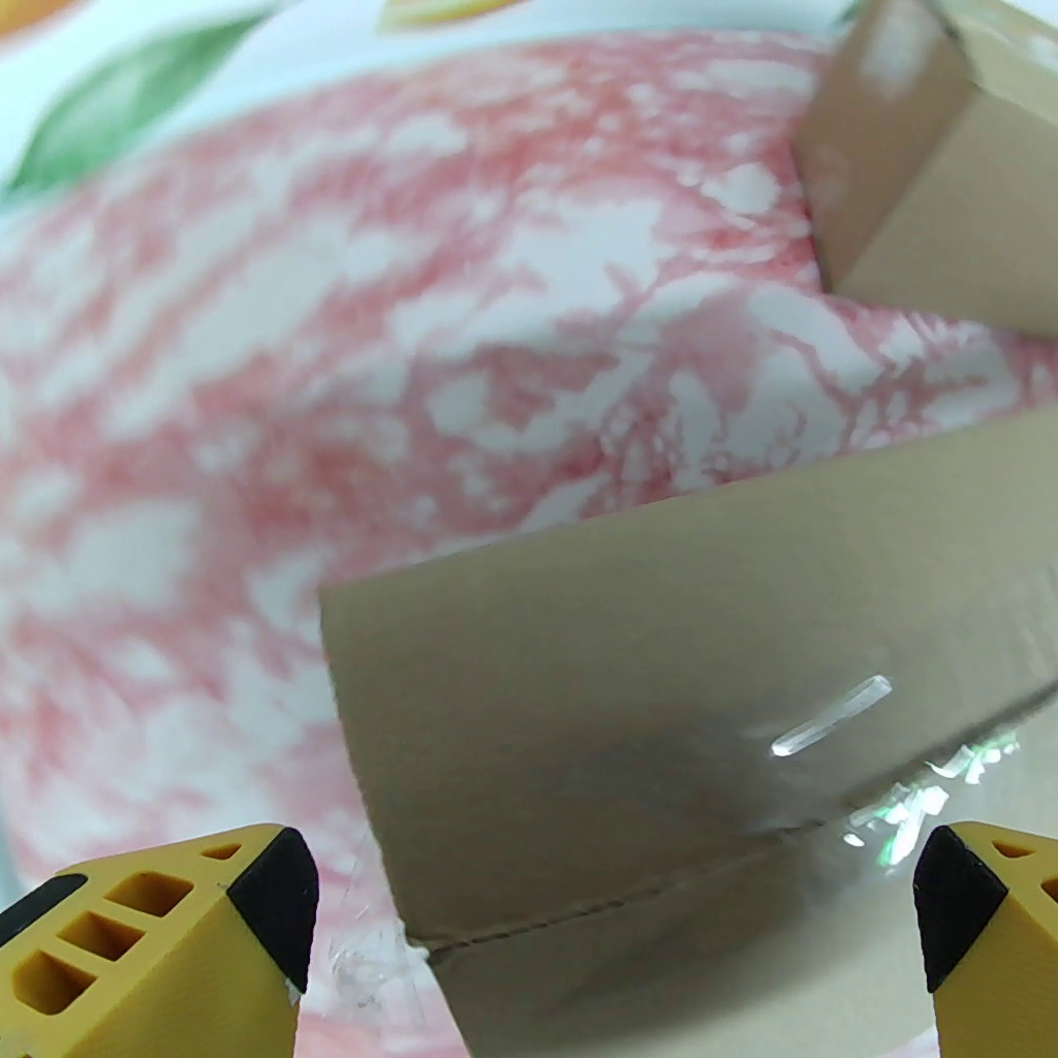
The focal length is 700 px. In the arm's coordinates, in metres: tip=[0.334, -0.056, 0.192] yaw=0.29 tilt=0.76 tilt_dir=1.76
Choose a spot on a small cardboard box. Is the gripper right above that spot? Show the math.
Small cardboard box: at (991, 174)
Where the gripper would land: (570, 840)
Gap right in the image ≈ 0.185 m
Gap up in the image ≈ 0.234 m
Image right, in the arm's axes = (cos(yaw), sin(yaw)) = (cos(0.29), sin(0.29)) = (0.958, 0.286)
Image up, in the arm's axes = (-sin(yaw), cos(yaw)) = (-0.286, 0.958)
Move = gap right × image right + gap up × image up = 0.185 × (0.958, 0.286) + 0.234 × (-0.286, 0.958) = (0.110, 0.277) m
New position = tip + move = (0.334, -0.056) + (0.110, 0.277) = (0.444, 0.221) m
Length of the move = √(0.110² + 0.277²) = 0.298 m
Lined up (within 0.02 m)? 0.298 ≥ 0.02, so no
